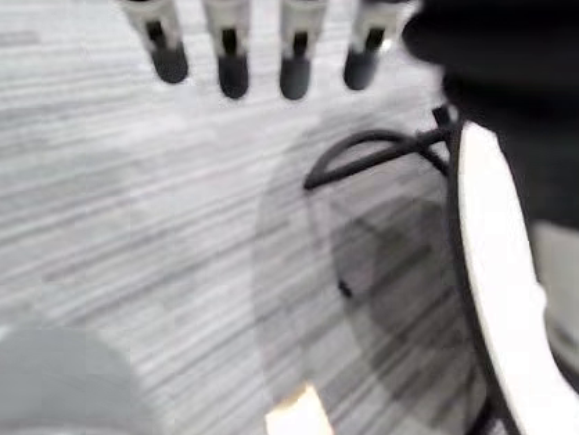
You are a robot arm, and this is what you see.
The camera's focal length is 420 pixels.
depth order the spot at pixel <79, 266> vs the spot at pixel <549, 112> - farther	The spot at pixel <79, 266>.
depth order the spot at pixel <223, 132> vs the spot at pixel <301, 137> - farther	The spot at pixel <301, 137>.
depth order the spot at pixel <13, 57> vs the spot at pixel <558, 166> - farther	The spot at pixel <13, 57>.
true distance the spot at pixel <79, 266> to the spot at pixel <18, 309>	0.079 m.
the spot at pixel <18, 309> camera range	0.478 m.
range the spot at pixel <558, 166> to the spot at pixel <13, 57>	0.634 m.
